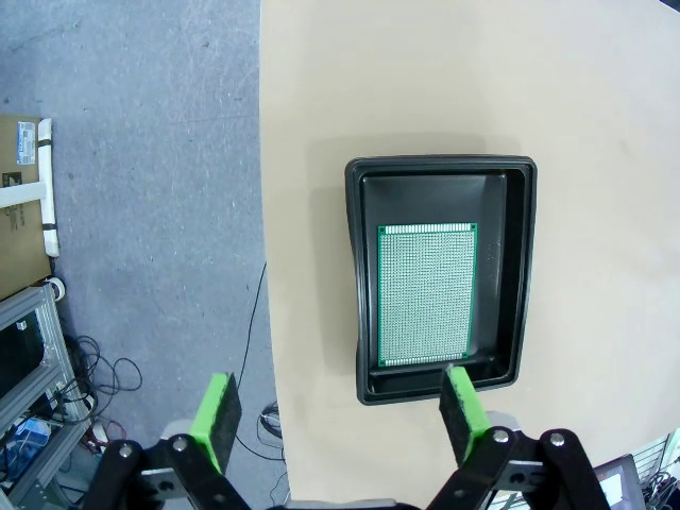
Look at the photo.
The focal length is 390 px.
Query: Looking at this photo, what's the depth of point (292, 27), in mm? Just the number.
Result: 237
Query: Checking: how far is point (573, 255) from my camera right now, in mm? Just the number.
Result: 306
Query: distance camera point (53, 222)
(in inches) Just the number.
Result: 44.9
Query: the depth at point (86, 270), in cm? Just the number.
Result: 119.3
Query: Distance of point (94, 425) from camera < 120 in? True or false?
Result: true
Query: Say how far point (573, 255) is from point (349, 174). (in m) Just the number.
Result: 0.224
